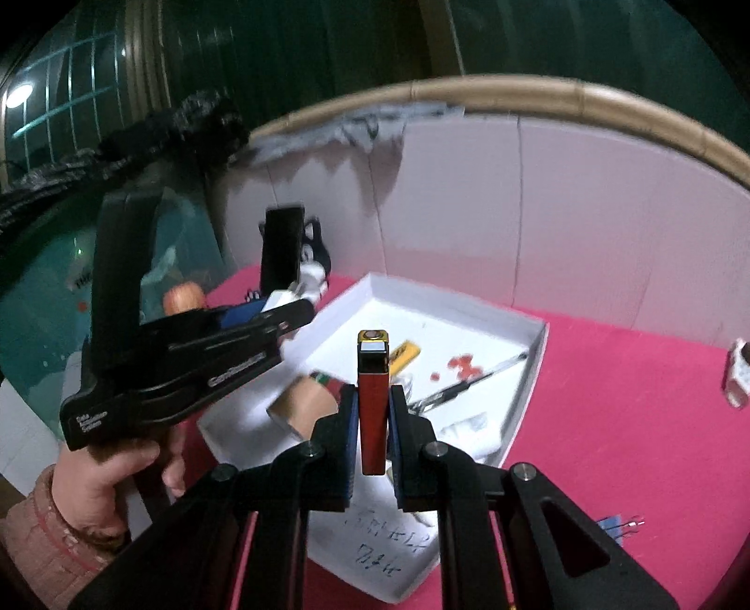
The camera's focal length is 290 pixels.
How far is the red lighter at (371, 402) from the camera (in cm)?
10.6
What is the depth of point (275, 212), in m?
0.420
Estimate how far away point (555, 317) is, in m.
0.342
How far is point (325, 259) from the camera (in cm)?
45.1
